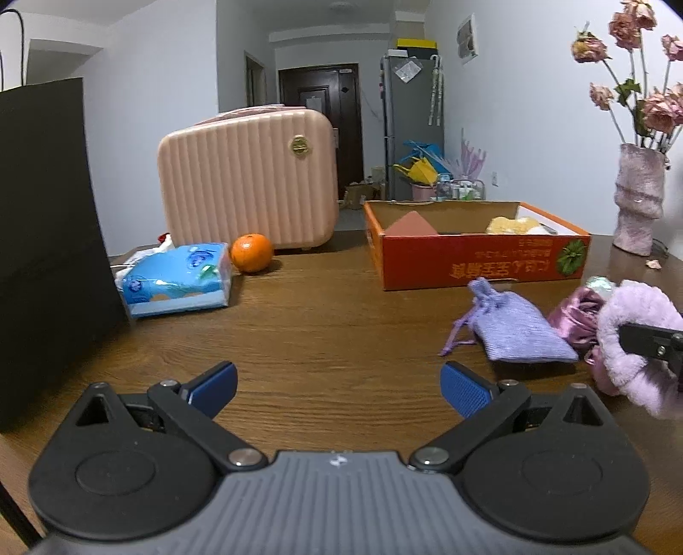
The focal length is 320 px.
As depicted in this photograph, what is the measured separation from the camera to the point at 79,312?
0.28 meters

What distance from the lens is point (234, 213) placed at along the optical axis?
1.604 feet

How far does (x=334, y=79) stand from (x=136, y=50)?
2.81 m

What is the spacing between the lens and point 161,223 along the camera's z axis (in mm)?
2647

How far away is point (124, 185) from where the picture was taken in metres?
2.48

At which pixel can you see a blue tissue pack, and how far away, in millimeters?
(179, 278), 341 millimeters

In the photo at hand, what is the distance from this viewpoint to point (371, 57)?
3.69 m

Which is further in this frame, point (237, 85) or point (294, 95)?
point (294, 95)

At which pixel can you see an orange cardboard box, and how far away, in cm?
(478, 261), 36.7 cm

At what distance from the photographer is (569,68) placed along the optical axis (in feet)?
2.51

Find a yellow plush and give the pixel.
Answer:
[515,225]

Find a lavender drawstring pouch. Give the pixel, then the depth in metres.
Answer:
(521, 329), 0.224 metres

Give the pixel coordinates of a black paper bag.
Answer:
(47, 239)

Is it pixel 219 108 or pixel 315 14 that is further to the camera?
pixel 315 14

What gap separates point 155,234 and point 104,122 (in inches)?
52.26

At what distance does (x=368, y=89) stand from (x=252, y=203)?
4.41 metres

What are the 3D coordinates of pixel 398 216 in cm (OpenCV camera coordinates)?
(10.6, -12.5, 56.4)

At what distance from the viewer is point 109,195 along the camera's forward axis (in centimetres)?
251.3

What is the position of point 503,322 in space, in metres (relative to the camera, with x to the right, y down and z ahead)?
(0.132, 0.030, 0.234)

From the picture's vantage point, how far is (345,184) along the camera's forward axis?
4.65 meters

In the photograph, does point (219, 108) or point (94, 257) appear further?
point (219, 108)

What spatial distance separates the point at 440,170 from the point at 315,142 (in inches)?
86.44

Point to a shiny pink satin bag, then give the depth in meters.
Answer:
(576,318), 0.222 meters
